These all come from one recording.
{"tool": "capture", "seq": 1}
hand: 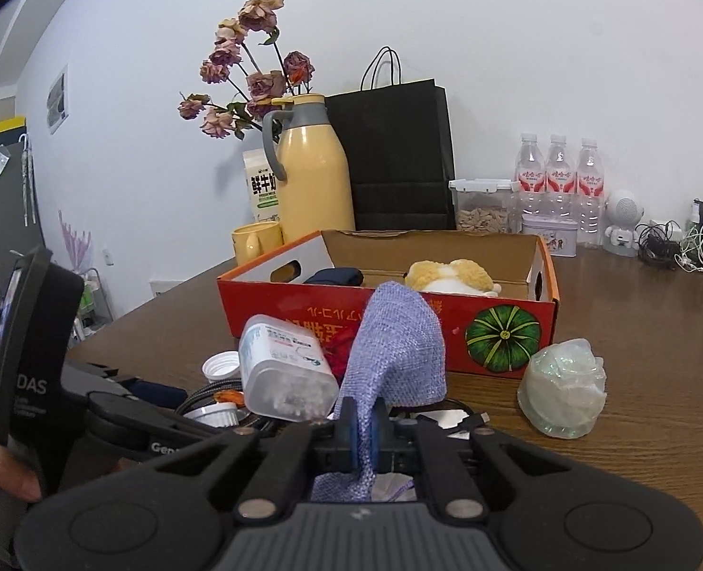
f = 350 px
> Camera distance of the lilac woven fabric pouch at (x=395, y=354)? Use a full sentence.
From the viewpoint of this photo, the lilac woven fabric pouch at (x=395, y=354) is 14 centimeters away.
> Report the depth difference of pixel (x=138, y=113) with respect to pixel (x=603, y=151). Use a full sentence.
The difference in camera distance, pixel (x=138, y=113) minus pixel (x=603, y=151), is 51 centimeters.
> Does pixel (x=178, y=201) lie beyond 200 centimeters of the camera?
no
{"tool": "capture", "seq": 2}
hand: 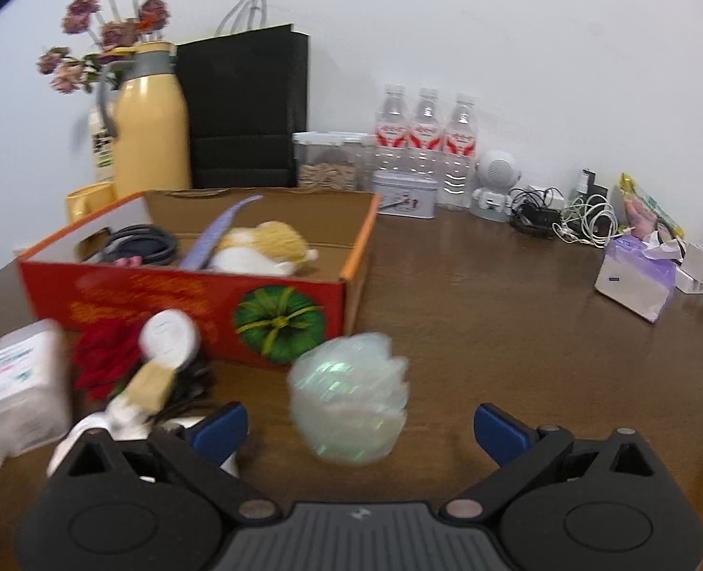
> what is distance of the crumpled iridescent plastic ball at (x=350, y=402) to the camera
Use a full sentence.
Relative to the camera, the crumpled iridescent plastic ball at (x=350, y=402) sits at a depth of 12 centimeters.
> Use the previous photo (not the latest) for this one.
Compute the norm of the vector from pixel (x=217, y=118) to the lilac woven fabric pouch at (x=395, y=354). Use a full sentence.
The distance separating pixel (x=217, y=118) and the lilac woven fabric pouch at (x=395, y=354) is roughly 70 centimeters.
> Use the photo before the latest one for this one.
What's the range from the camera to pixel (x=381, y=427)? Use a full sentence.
Measured from the camera, pixel (x=381, y=427) is 10 centimeters away.
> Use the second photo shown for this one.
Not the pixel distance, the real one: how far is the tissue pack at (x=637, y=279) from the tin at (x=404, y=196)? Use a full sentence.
The distance from the tissue pack at (x=637, y=279) to the tin at (x=404, y=196) is 37 centimeters.
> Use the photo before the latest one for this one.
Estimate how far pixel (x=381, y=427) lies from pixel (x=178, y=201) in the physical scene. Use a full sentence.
As the crow flies, pixel (x=178, y=201) to pixel (x=381, y=427) is 123 centimeters.
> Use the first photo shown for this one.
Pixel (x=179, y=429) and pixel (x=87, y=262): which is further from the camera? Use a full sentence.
Of pixel (x=179, y=429) and pixel (x=87, y=262), the camera is farther from pixel (x=87, y=262).
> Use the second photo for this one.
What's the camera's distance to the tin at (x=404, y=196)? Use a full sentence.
The tin at (x=404, y=196) has a depth from the camera of 55 centimeters.
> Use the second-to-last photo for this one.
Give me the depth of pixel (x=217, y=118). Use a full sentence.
The camera is separated from pixel (x=217, y=118) by 65 centimeters.
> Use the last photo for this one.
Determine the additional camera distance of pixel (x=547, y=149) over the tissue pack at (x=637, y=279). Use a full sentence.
The distance from the camera to pixel (x=547, y=149) minus the distance to the tissue pack at (x=637, y=279) comes out to 27 centimeters.
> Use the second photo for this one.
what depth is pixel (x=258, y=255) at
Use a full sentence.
Along the camera's viewing axis, pixel (x=258, y=255) is 27 centimeters out.
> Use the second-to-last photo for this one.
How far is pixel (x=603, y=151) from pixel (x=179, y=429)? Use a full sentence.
In the real scene, pixel (x=603, y=151) and pixel (x=179, y=429) are separated by 80 centimeters, point to point.
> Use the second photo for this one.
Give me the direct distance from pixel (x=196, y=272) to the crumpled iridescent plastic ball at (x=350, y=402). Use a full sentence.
distance from pixel (x=196, y=272) to the crumpled iridescent plastic ball at (x=350, y=402) is roughly 13 centimeters
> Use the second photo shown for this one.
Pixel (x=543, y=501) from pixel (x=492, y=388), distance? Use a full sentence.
The distance from pixel (x=543, y=501) to pixel (x=492, y=388) is 18 centimeters.
